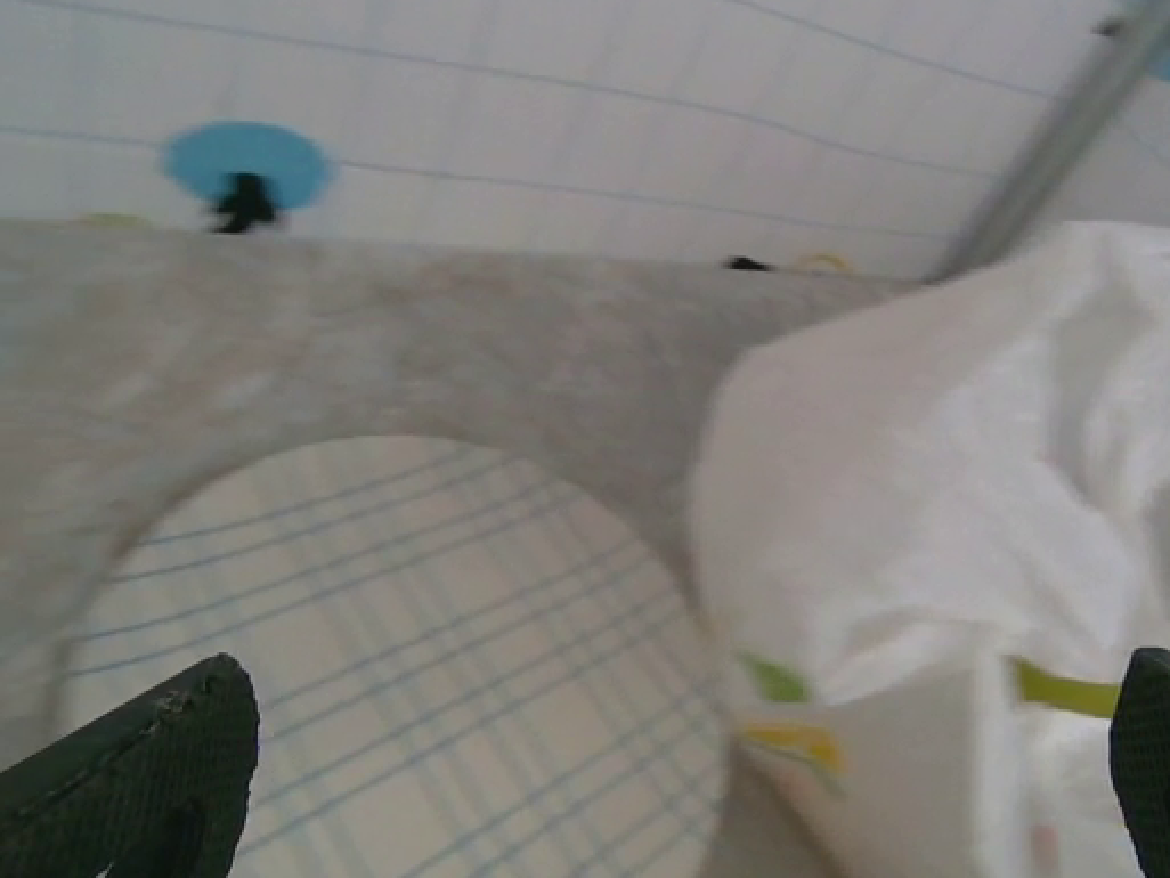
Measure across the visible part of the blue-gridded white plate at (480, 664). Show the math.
Real span ≈ 25.4 cm
Edge pixels: (67, 686), (710, 686)
Span in pixels = 710 - 67 = 643 px
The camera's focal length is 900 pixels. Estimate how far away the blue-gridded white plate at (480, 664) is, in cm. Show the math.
Depth = focal length × real span / span in pixels = 900 × 25.4 / 643 = 35.6 cm
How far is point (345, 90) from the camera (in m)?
0.503
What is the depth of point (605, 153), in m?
0.612
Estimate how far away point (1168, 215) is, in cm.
72.7
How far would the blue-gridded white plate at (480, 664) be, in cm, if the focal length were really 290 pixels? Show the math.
Depth = focal length × real span / span in pixels = 290 × 25.4 / 643 = 11.5 cm
